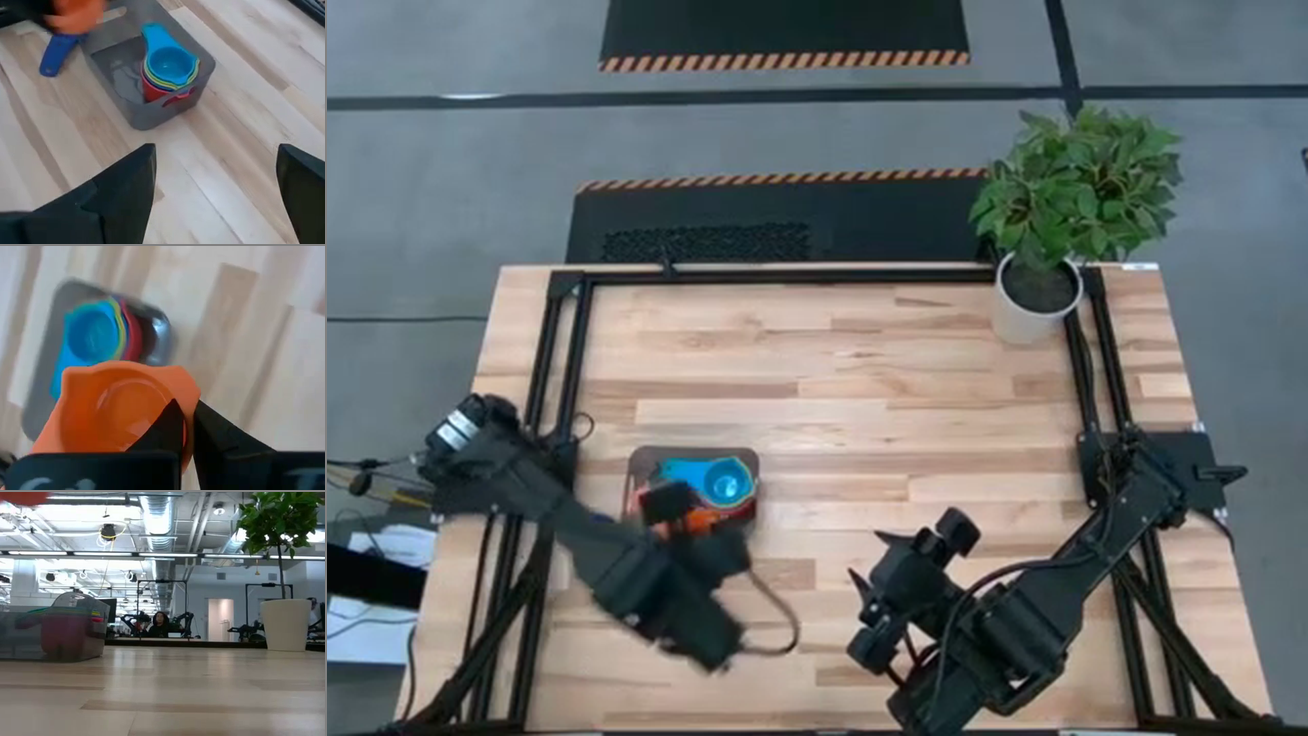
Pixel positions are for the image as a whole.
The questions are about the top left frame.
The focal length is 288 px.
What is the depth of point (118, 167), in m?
0.08
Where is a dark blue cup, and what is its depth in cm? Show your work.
Position in the image: (56, 55)
Opposite edges: (48, 43), (67, 57)
Size in pixels = √((67 - 48)² + (57 - 43)²) = 24 px
True size ≈ 3.6 cm
Distance = focal length · true size / size in pixels = 288 · 3.6 / 24 = 43.2 cm
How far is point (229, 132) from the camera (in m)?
0.44
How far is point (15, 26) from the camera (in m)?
0.50
